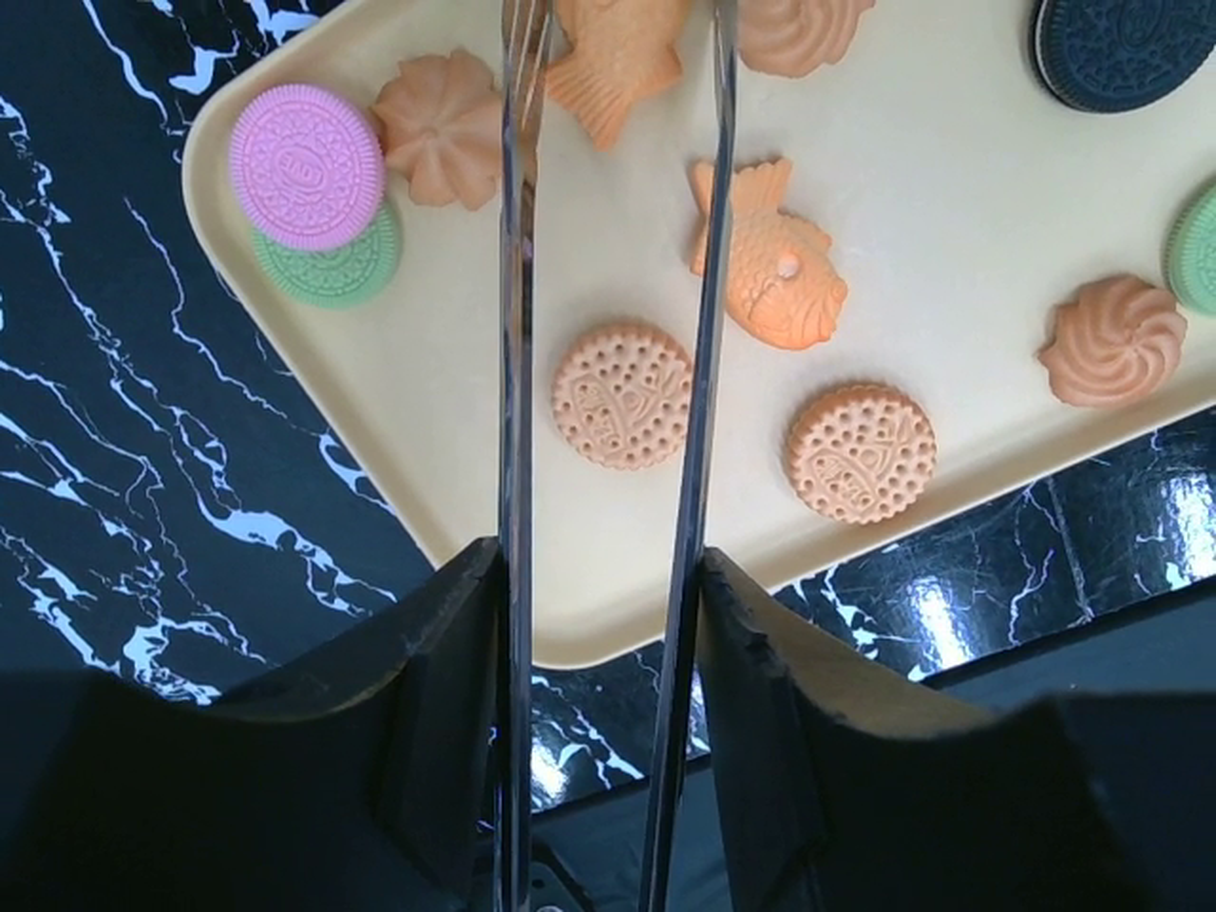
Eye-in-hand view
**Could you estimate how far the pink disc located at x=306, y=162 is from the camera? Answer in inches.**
Close to 8.1 inches.

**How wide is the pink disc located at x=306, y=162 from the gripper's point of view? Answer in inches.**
1.7 inches or so.

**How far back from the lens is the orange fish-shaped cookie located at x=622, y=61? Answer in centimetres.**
The camera is 19.7 centimetres from the orange fish-shaped cookie located at x=622, y=61.

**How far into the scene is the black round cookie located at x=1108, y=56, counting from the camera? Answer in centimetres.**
It's 19.3 centimetres away.

